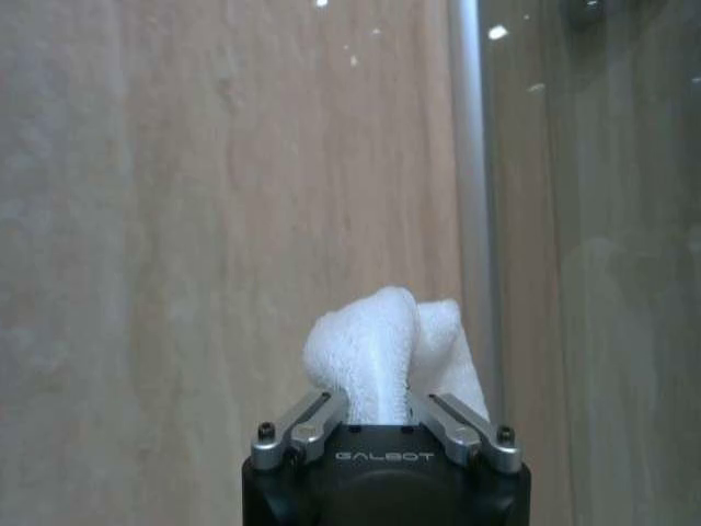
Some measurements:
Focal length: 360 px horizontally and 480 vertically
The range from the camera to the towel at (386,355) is 16cm.
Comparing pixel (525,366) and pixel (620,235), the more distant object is pixel (525,366).
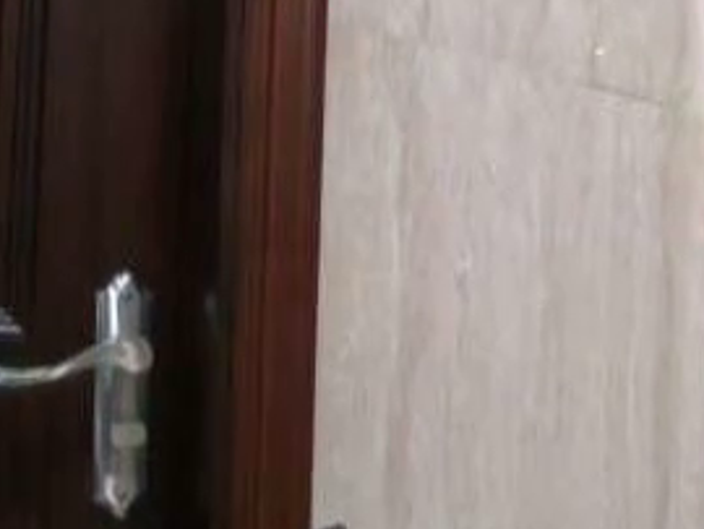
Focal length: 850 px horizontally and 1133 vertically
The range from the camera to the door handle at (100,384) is 71cm.
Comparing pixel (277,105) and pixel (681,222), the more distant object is pixel (681,222).
